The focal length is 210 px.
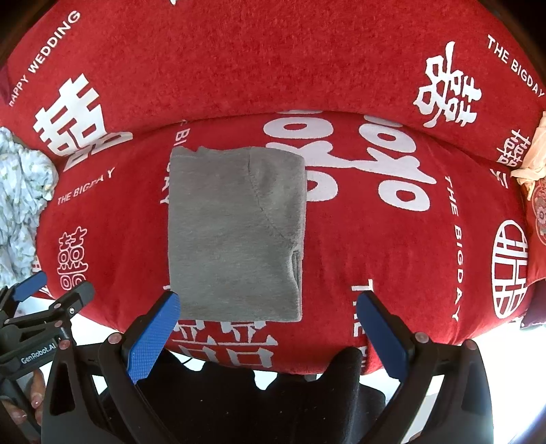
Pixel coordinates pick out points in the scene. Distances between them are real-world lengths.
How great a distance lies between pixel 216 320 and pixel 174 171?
0.267 meters

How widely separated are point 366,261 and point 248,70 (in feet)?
1.242

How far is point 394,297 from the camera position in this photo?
1.014ft

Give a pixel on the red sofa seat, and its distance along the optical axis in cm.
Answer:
(392, 260), 32.0 cm

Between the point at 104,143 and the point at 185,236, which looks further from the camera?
the point at 104,143

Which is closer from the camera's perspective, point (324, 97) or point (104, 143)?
point (324, 97)

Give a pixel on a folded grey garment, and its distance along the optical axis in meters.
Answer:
[235,232], 0.307 meters

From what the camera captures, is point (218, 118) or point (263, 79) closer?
point (263, 79)

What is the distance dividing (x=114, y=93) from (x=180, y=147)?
22.5 centimetres

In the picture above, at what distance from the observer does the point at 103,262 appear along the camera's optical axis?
0.394 metres

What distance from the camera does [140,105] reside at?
0.318 m

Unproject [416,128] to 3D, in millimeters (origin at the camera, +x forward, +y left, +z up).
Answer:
(356, -350, 245)

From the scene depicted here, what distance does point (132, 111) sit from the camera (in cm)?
32.8

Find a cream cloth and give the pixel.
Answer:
(532, 161)

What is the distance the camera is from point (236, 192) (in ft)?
1.052

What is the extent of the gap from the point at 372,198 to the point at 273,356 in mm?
339

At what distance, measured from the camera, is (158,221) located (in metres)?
0.383

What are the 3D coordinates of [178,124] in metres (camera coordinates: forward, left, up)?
(0.438, 0.222, 0.270)

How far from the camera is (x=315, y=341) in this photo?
0.322 m

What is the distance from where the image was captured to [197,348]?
35.6cm
